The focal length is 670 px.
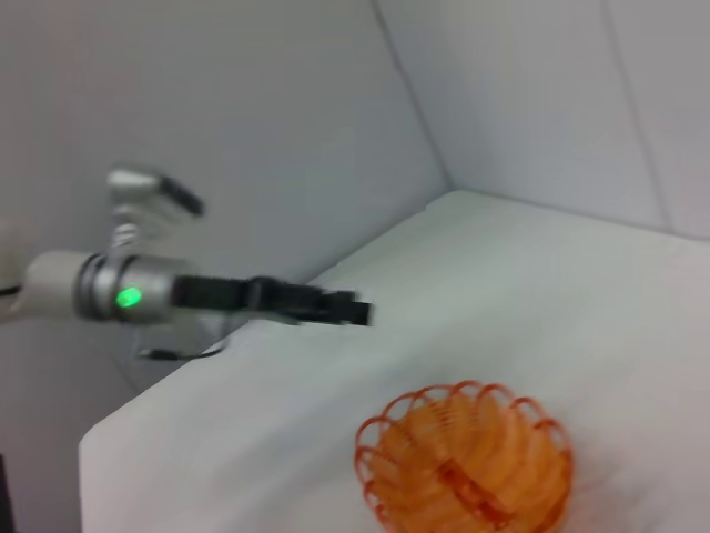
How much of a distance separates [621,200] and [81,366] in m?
0.989

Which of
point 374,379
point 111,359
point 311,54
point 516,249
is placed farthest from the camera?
point 111,359

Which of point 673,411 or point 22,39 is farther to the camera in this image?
point 22,39

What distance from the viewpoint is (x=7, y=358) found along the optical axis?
1.183 m

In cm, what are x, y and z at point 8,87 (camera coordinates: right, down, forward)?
(-40.6, -20.8, 77.8)

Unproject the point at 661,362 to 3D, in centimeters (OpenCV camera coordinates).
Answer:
(21.1, 6.7, 47.8)

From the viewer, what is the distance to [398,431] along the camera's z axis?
0.507m

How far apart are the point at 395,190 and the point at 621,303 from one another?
17.46 inches

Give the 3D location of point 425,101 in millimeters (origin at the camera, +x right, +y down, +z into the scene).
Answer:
(83, -220, 891)

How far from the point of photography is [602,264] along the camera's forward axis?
2.016 feet

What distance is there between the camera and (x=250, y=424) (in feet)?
2.196

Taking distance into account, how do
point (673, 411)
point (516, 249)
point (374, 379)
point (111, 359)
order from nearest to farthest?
point (673, 411)
point (374, 379)
point (516, 249)
point (111, 359)

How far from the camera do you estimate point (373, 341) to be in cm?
69.4

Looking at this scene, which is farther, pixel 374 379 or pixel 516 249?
pixel 516 249

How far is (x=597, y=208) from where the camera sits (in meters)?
0.682

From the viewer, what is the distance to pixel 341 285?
851 millimetres

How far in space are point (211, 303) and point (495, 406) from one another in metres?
0.214

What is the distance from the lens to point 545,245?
2.273ft

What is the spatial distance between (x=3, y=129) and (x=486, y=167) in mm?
605

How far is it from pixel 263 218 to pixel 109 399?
23.35 inches

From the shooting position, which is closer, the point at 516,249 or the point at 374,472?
the point at 374,472

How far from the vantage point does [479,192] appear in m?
0.895

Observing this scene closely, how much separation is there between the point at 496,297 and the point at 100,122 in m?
0.506
